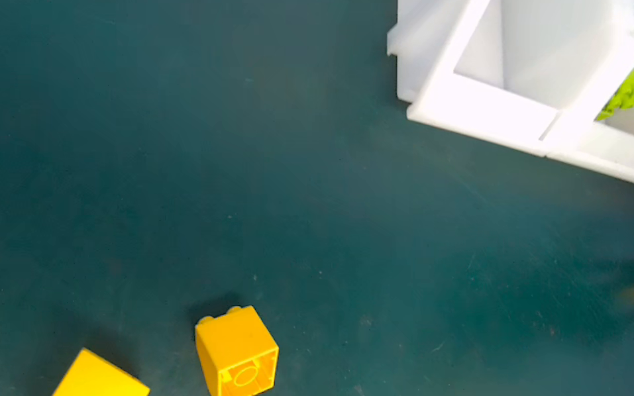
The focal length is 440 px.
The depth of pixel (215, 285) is 226 millimetres.
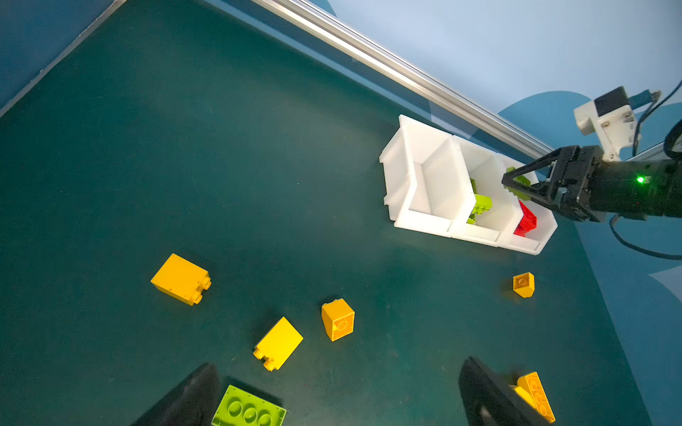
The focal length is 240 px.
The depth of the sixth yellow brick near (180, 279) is 230 millimetres.
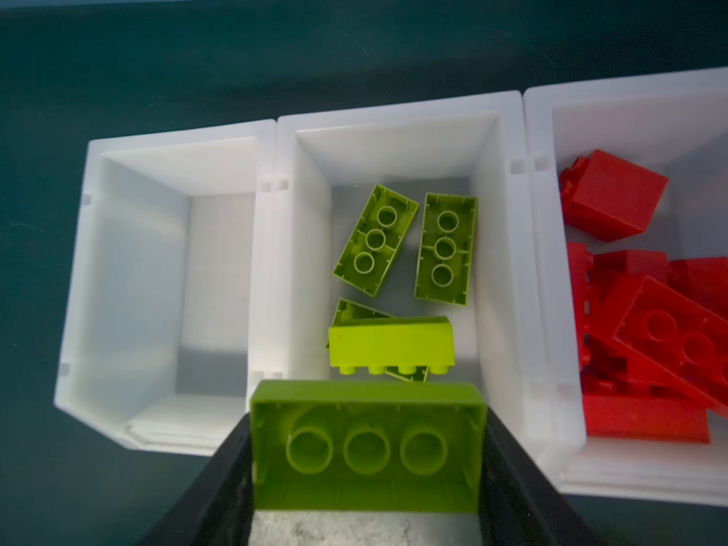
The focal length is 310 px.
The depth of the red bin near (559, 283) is 130 millimetres.
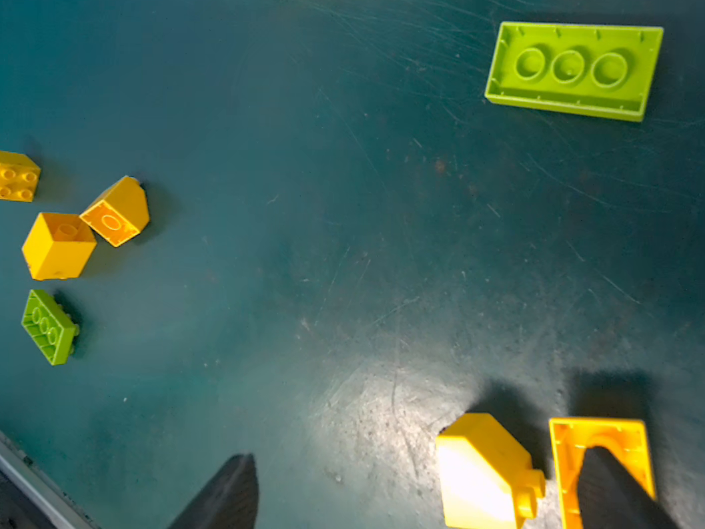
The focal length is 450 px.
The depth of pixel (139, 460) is 347 millimetres.
